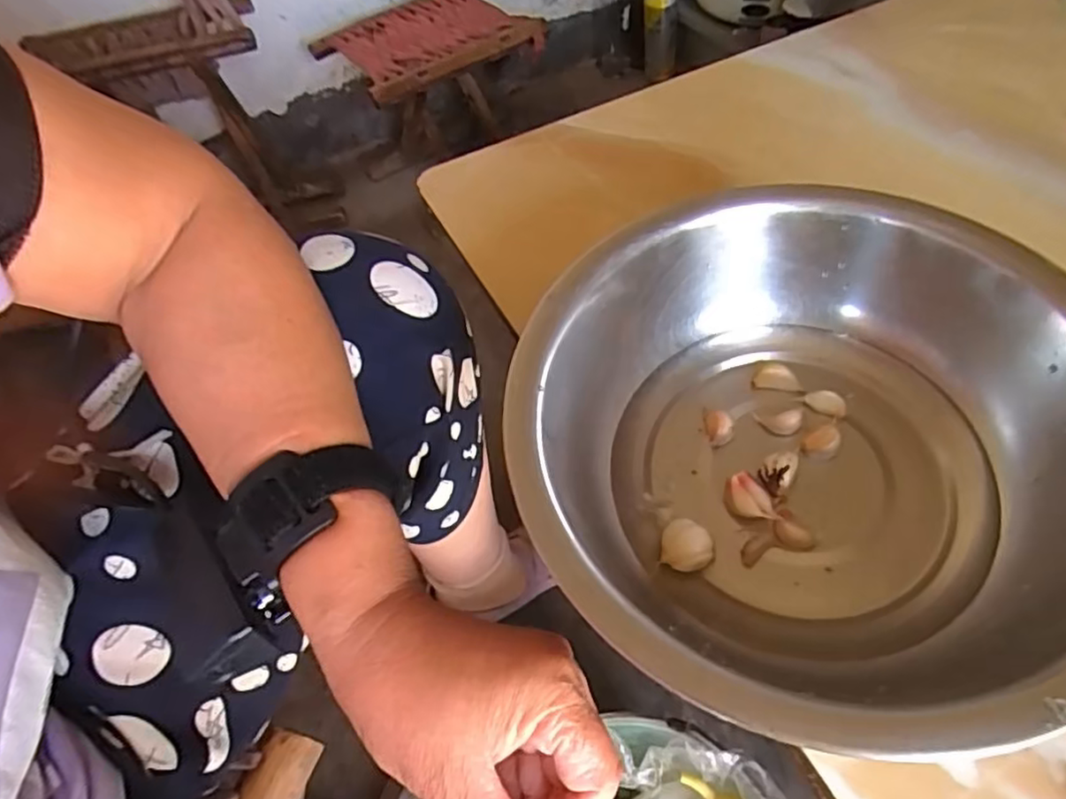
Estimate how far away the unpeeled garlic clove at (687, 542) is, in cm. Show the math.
Edges: (686, 518), (686, 573)
Physical span: about 2.8 cm
Apparent span = 573 - 518 = 55 px
Focal length: about 630 px
Distance from the camera = focal length * physical span / apparent span = 630 * 2.8 / 55 = 32.1 cm
